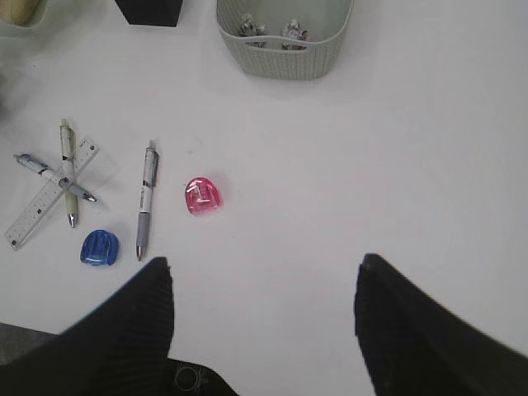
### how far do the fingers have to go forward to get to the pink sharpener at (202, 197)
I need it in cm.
32.1 cm.

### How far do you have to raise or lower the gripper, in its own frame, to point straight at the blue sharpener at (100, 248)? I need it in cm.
Down: 18.7 cm.

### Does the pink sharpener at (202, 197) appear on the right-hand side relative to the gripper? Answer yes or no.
No.

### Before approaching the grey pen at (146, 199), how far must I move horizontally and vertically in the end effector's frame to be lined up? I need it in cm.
Left: 13.1 cm / down: 14.5 cm.

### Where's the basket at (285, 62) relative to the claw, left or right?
Right.

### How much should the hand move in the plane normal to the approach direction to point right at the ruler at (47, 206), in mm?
Left: 249 mm / down: 154 mm.

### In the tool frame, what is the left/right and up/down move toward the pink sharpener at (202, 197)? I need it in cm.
Left: 6.3 cm / down: 13.7 cm.

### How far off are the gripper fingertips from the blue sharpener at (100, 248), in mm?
392 mm.

